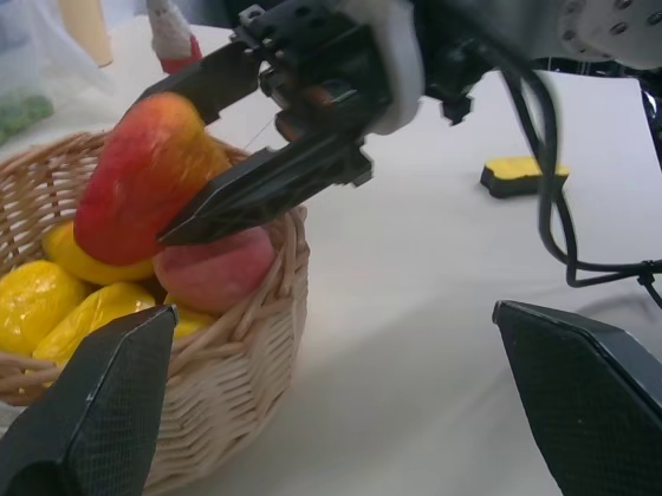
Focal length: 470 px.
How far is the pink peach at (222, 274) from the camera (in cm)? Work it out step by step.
Real span ≈ 5.1 cm
Edge pixels: (164, 287), (273, 263)
Apparent span = sqrt((273 - 164)^2 + (287 - 263)^2) = 112 px
Distance from the camera = focal length * real span / apparent span = 470 * 5.1 / 112 = 21.4 cm
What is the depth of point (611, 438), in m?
0.066
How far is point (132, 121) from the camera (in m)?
0.171
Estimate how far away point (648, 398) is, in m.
0.061
